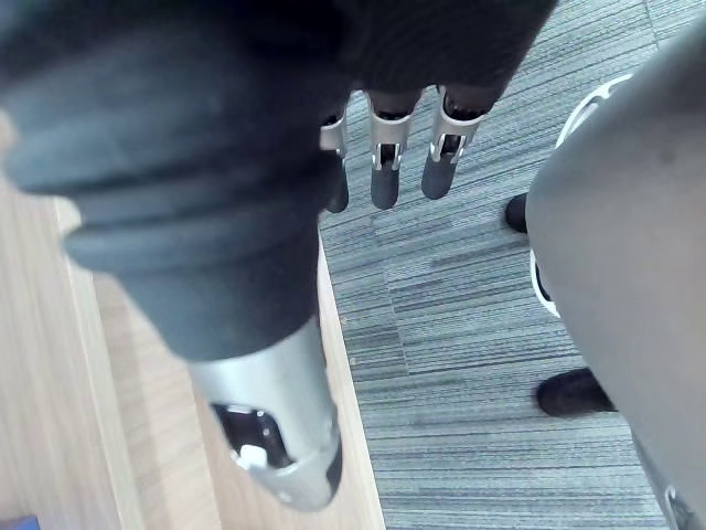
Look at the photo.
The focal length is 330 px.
Determine the additional camera distance of point (x=407, y=194) over point (x=589, y=150). I need it in inches. Number only.
=> 19.0
how far away is point (x=235, y=308) from the camera in this shot
I need it in inches. Number only.
=> 2.0
quick q: point (x=448, y=366) under 50 inches from the cam?
=> yes
Is it point (x=537, y=467) or point (x=674, y=247) that's closer to the camera?
=> point (x=674, y=247)
Point (x=448, y=366) and point (x=407, y=194): distance in inches? Number only.
=> 12.8
